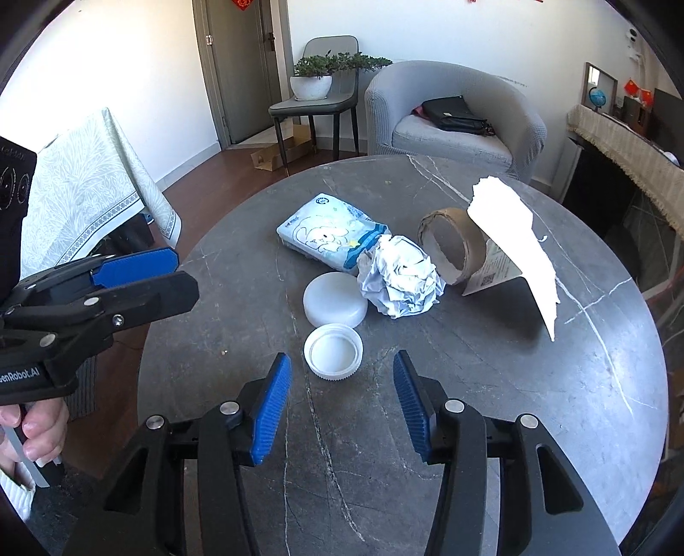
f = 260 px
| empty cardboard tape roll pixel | [450, 246] |
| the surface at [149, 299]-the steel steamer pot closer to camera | not in the image |
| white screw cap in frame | 1 |
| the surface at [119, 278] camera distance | 0.117 m |
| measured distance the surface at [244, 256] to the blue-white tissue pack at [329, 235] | 0.072 m |
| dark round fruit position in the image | no dark round fruit visible |
